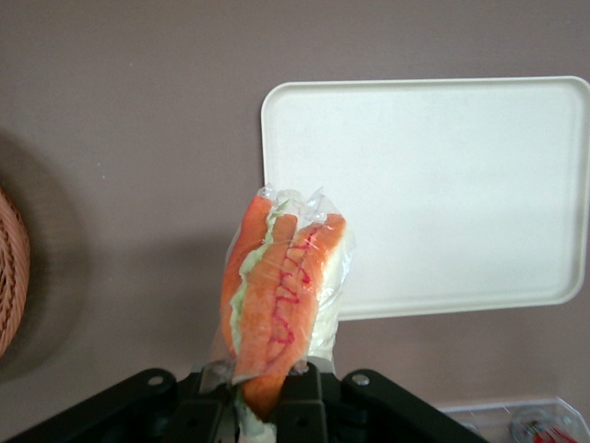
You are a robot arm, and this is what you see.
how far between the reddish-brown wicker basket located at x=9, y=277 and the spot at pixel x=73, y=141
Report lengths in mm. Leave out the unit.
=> 148
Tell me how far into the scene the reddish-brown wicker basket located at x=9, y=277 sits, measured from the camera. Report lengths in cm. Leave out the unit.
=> 33.3
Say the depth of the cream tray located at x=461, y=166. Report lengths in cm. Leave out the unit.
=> 41.0
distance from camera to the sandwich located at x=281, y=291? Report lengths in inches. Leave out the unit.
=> 5.1
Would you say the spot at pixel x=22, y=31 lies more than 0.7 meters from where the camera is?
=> No
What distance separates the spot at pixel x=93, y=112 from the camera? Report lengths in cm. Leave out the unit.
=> 37.4
